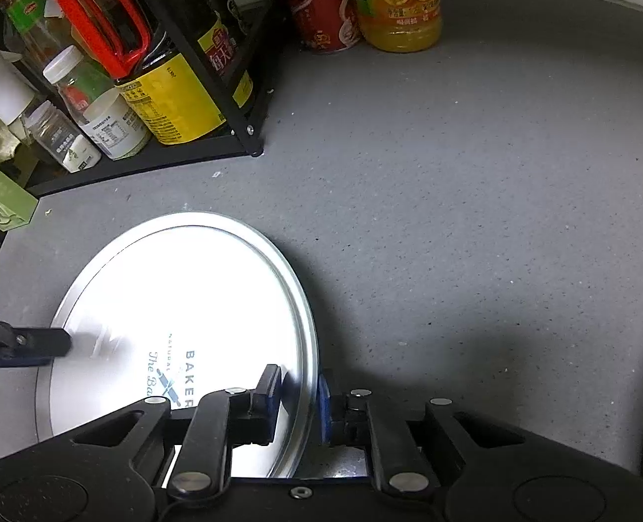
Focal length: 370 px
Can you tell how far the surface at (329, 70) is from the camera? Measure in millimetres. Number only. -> 315
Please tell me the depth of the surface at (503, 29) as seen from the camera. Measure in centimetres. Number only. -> 28.7
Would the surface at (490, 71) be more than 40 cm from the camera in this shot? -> no
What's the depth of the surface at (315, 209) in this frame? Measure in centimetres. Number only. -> 24.8
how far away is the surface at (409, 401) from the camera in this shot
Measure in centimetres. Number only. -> 17.9
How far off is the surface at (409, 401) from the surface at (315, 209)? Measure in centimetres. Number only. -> 13.7
